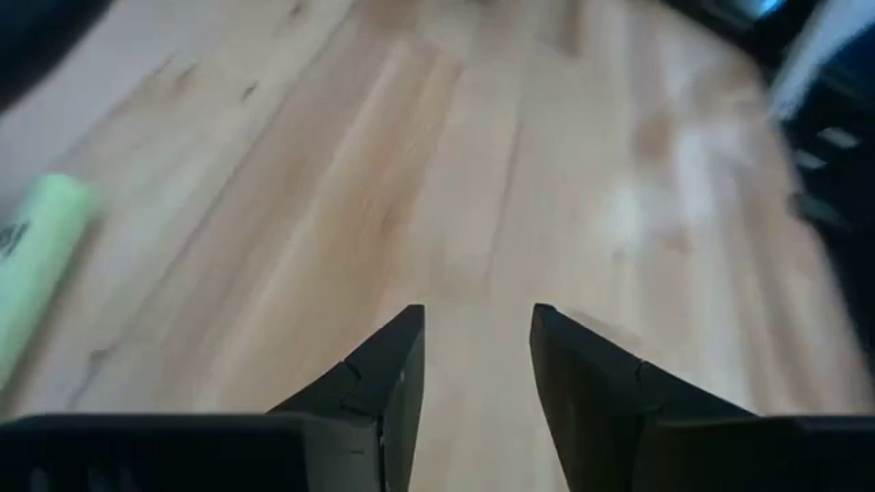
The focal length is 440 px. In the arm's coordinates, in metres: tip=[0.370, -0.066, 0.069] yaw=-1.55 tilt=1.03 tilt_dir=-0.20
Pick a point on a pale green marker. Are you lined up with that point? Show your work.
Pale green marker: pixel (41, 237)
Going straight down, the gripper lands at: (399, 411)
Error right in the picture ≈ -0.129 m
Error up in the picture ≈ 0.041 m
Picture right, in the arm's axes = (cos(yaw), sin(yaw)) = (cos(-1.55), sin(-1.55)) = (0.021, -1.000)
Picture up, in the arm's axes = (-sin(yaw), cos(yaw)) = (1.000, 0.021)
Move = error right × picture right + error up × picture up = -0.129 × (0.021, -1.000) + 0.041 × (1.000, 0.021) = (0.038, 0.130) m
Target = tip + move = (0.370, -0.066) + (0.038, 0.130) = (0.408, 0.064) m
Length of the move = √(0.038² + 0.130²) = 0.135 m
Lined up (within 0.02 m)? 0.135 ≥ 0.02, so no
